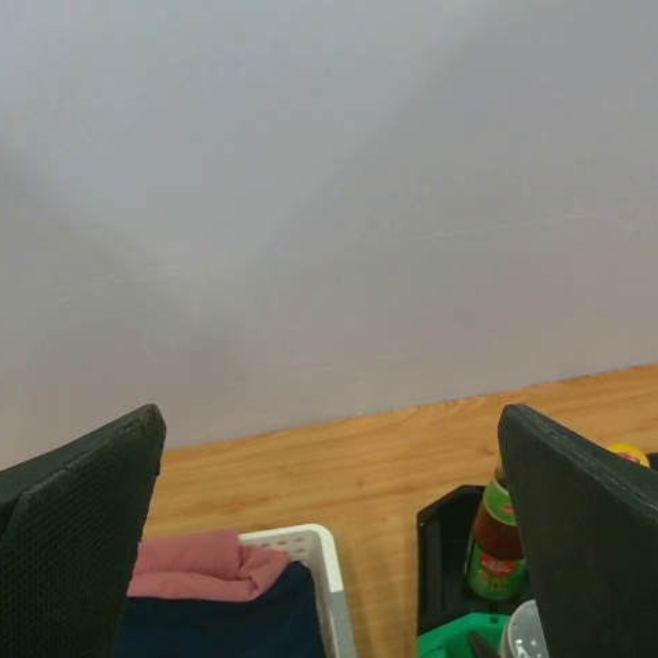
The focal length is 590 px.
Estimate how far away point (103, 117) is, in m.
0.465
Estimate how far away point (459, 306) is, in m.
0.652
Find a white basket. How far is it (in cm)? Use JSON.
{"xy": [299, 540], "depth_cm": 51.7}
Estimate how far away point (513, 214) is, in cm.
59.2
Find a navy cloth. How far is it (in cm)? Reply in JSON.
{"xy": [263, 627], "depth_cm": 47.0}
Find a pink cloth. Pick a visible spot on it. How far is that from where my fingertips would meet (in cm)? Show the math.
Where the fingertips would meet: pixel (329, 408), depth ≈ 14.9 cm
Pink cloth: pixel (199, 565), depth ≈ 49.1 cm
Ahead = object depth - fingertip depth = 49.1 - 14.9 = 34.2 cm
Right of the fingertips ≈ -11.0 cm
Down from the fingertips ≈ 17.3 cm
Distance = √(ahead² + right² + down²) = √(34.2² + (-11.0)² + 17.3²) = 39.9 cm
